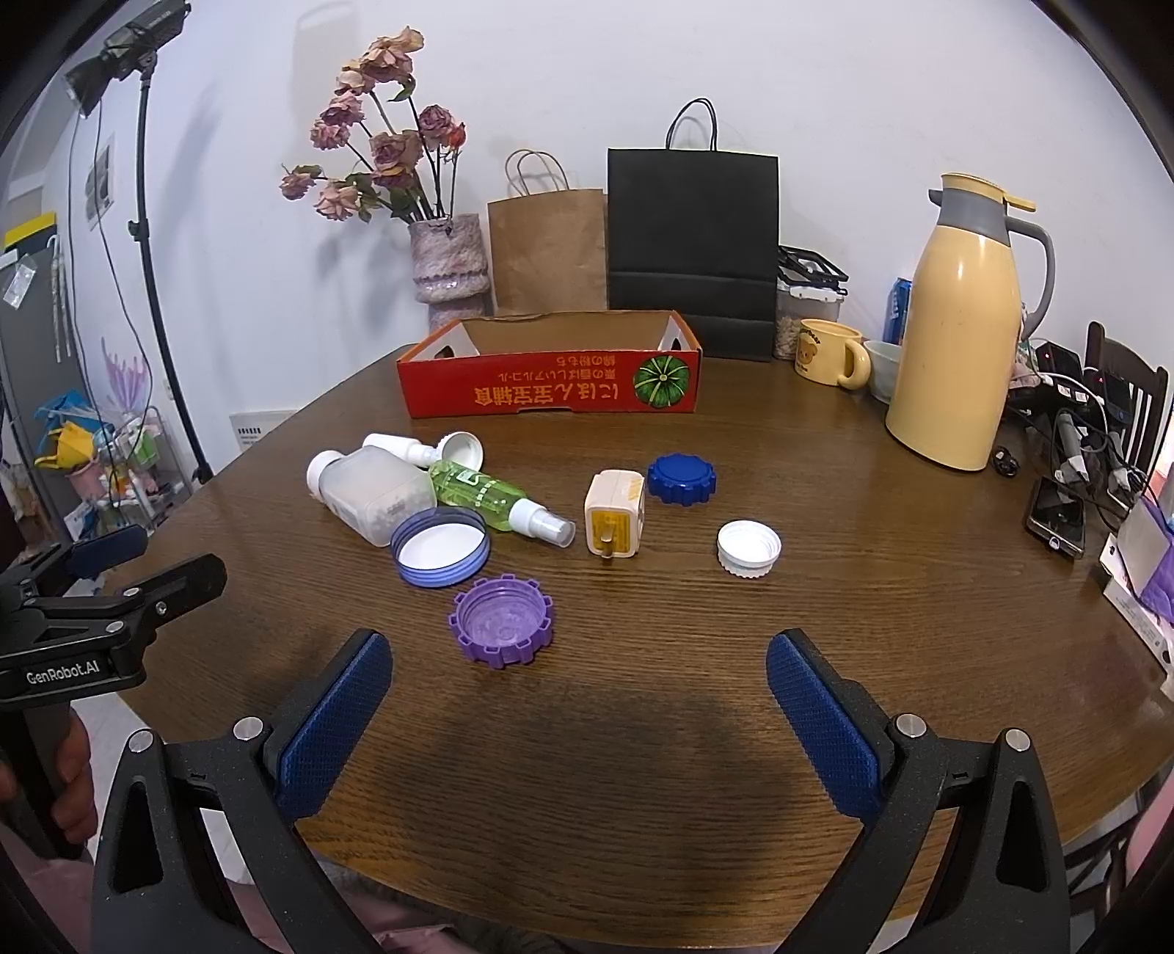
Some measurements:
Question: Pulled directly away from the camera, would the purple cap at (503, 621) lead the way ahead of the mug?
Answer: no

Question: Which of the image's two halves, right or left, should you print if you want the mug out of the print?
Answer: left

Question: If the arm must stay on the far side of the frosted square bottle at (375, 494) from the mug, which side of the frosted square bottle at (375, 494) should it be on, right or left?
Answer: left

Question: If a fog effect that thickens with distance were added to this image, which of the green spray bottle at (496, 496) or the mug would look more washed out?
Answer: the mug

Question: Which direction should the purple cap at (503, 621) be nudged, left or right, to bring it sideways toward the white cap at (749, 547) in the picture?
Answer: right

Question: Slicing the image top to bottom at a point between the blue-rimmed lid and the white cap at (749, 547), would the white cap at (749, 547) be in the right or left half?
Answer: right

